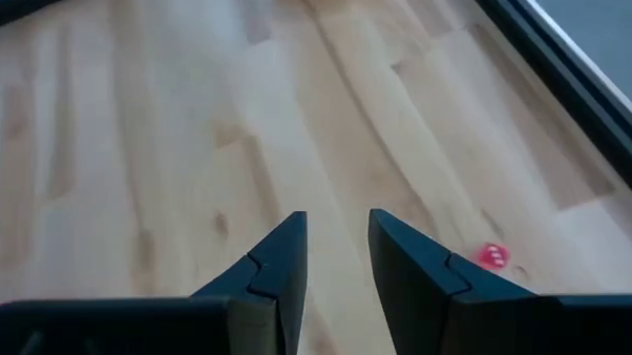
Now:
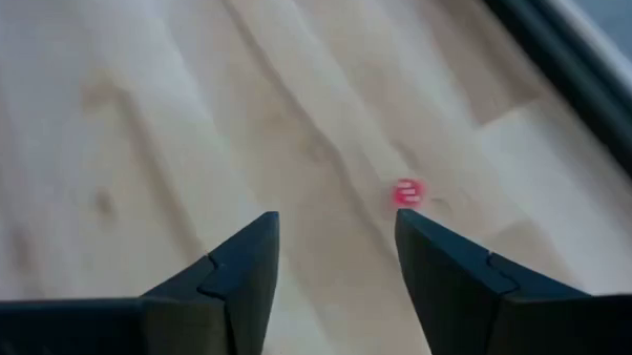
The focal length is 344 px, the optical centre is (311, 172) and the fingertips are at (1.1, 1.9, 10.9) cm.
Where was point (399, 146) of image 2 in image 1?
[486, 216]
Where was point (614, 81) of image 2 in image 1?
out of view
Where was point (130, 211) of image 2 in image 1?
[243, 235]
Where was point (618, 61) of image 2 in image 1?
out of view
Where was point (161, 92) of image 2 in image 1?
[281, 141]
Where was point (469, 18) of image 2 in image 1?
[553, 119]
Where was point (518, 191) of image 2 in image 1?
[597, 273]
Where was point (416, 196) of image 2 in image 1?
[500, 260]
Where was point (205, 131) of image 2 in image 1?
[317, 179]
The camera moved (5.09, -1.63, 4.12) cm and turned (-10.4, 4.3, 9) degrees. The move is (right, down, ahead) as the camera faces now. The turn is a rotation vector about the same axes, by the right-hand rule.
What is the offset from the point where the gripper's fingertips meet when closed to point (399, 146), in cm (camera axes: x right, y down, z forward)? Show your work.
In image 1: (486, 216)
Lens distortion: small
With the camera's turn undone = (486, 216) rotated by (10.4, -4.3, -9) degrees = (454, 128)
Disparity in x = 454 - 399 = 55 px
Pixels from centre = 454 - 311 = 143 px
Depth = (focal length · move right - pixels from centre · move ahead) / disparity = (344 · 5.09 - 143 · 4.12) / 55 = (1750.96 - 589.16) / 55 = 1161.8 / 55 = 21.1 cm
Right of the camera = (x - centre x) · depth / focal length = (399 - 311) · 21.1 / 344 = 5.4 cm
Down from the camera = (y - centre y) · depth / focal length = (146 - 172) · 21.1 / 344 = -1.6 cm
Offset = (right, down, depth) - fingertips = (5.4, -1.6, 21.1) - (1.1, 1.9, 10.9) = (4.3, -3.5, 10.2) cm
Between the fingers? no
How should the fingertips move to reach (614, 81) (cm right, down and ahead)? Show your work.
In image 1: out of view, so can't triangulate
Depth ≈ 17.8 cm
Right of the camera ≈ 16.0 cm
Down from the camera ≈ -4.8 cm
Offset = (right, down, depth) - fingertips = (16.0, -4.8, 17.8) - (1.1, 1.9, 10.9) = (14.9, -6.7, 6.9) cm
Between the fingers? no
